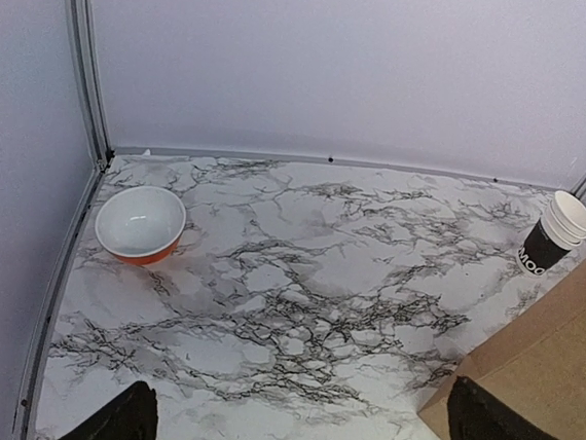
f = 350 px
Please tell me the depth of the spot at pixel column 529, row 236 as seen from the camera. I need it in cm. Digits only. 49.8
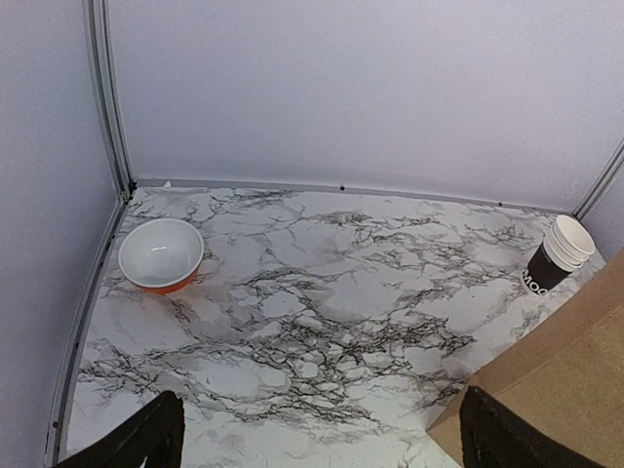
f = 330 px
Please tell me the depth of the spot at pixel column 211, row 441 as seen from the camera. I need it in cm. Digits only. 29.9
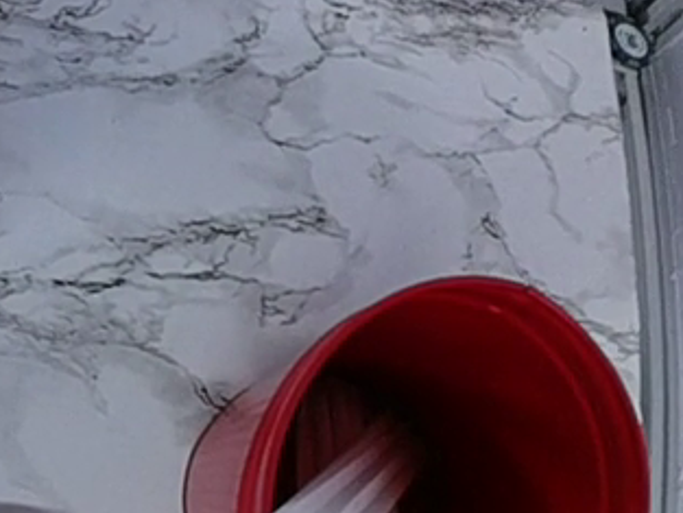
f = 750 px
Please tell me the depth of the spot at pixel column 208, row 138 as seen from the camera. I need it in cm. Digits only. 34.0
